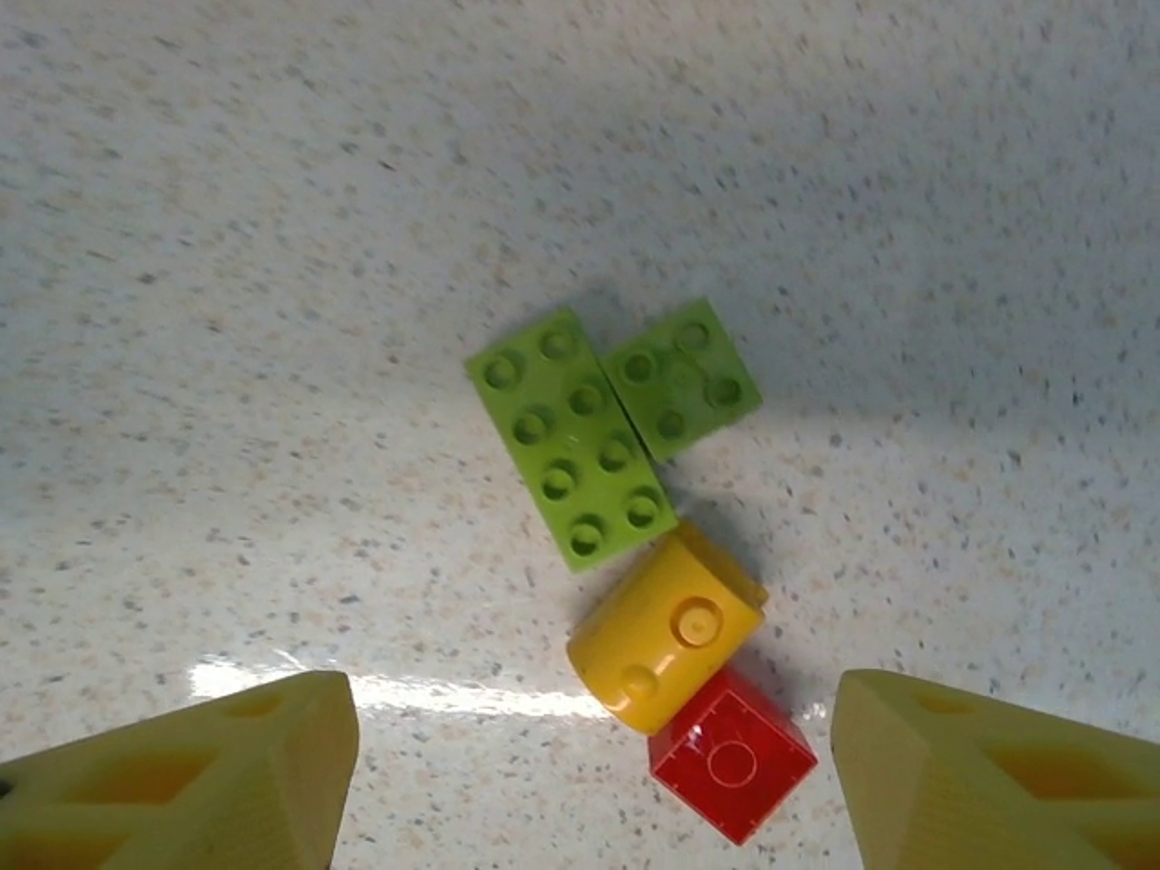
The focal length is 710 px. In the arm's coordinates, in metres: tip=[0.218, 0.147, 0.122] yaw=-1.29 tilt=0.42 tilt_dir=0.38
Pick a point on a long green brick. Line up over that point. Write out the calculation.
Long green brick: at (564, 461)
Going straight down, the gripper lands at: (606, 561)
Error right in the image ≈ -0.010 m
Error up in the image ≈ 0.026 m
Image right, in the arm's axes = (cos(yaw), sin(yaw)) = (cos(-1.29), sin(-1.29)) = (0.277, -0.961)
Image up, in the arm's axes = (-sin(yaw), cos(yaw)) = (0.961, 0.277)
Move = error right × image right + error up × image up = -0.010 × (0.277, -0.961) + 0.026 × (0.961, 0.277) = (0.022, 0.017) m
Target = tip + move = (0.218, 0.147) + (0.022, 0.017) = (0.240, 0.164) m
Distance to move = √(0.022² + 0.017²) = 0.028 m
Lined up before moving (within 0.02 m)? 0.028 ≥ 0.02, so no
